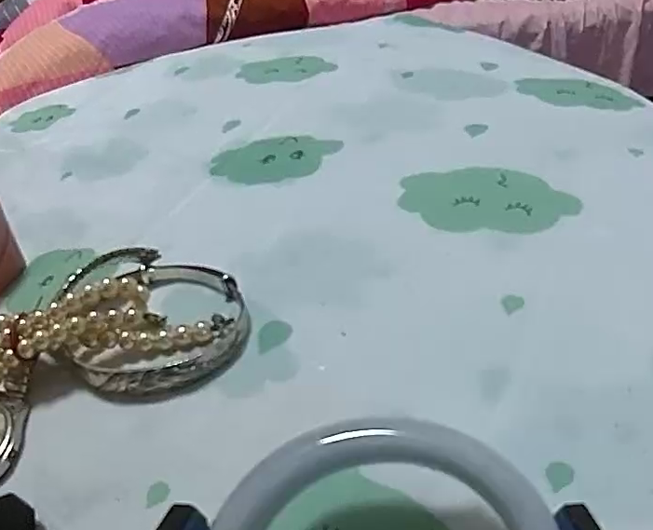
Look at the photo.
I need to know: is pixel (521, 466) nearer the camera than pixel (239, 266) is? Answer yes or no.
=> yes
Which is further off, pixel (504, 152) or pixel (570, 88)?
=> pixel (570, 88)
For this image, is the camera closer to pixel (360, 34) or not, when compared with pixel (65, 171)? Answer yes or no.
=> no
